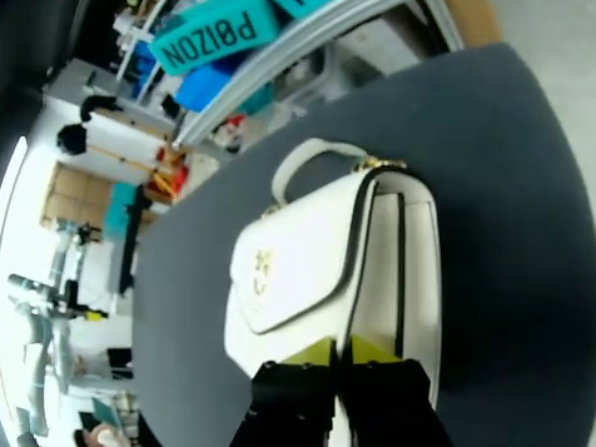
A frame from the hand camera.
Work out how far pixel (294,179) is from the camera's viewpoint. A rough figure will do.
32 cm.
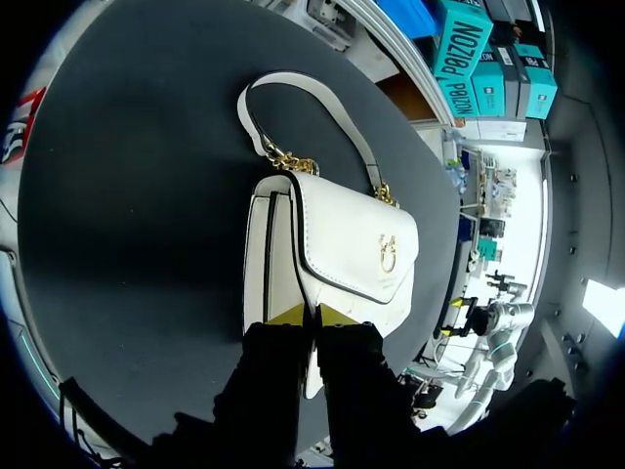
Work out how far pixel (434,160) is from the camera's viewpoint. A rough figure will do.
43 cm.
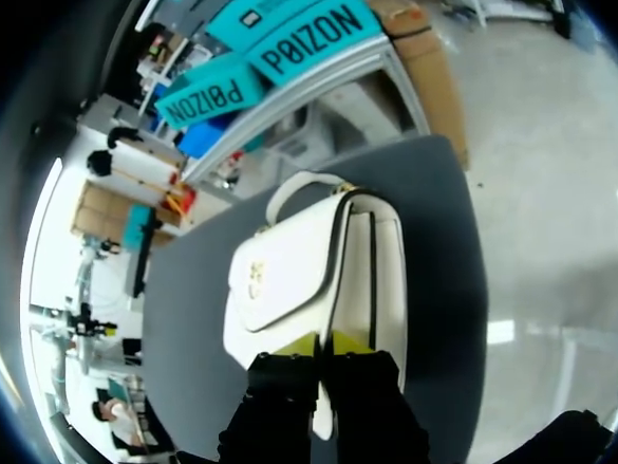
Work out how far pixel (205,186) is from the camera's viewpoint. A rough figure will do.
101 cm.
